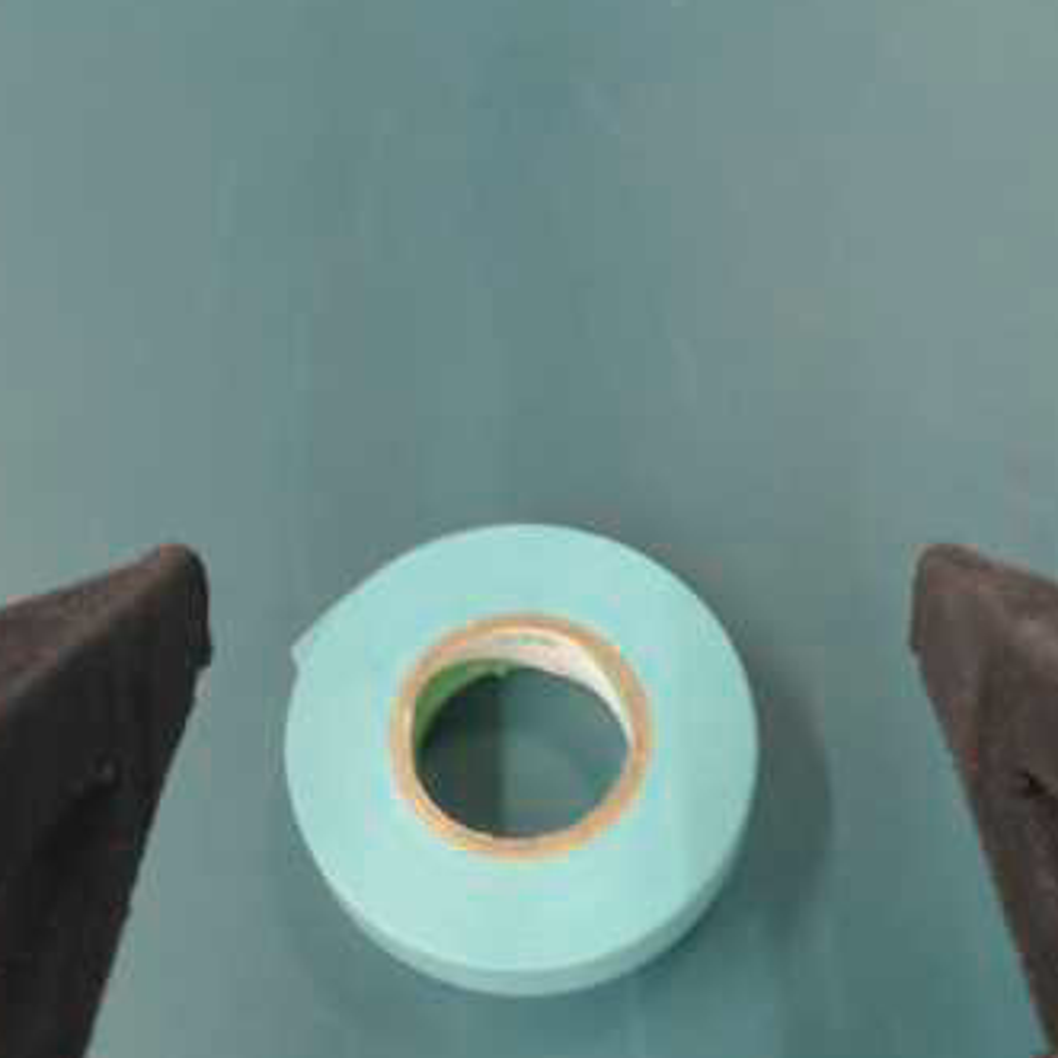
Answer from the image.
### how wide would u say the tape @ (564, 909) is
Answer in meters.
0.053

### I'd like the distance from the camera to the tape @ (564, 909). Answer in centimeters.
22.5

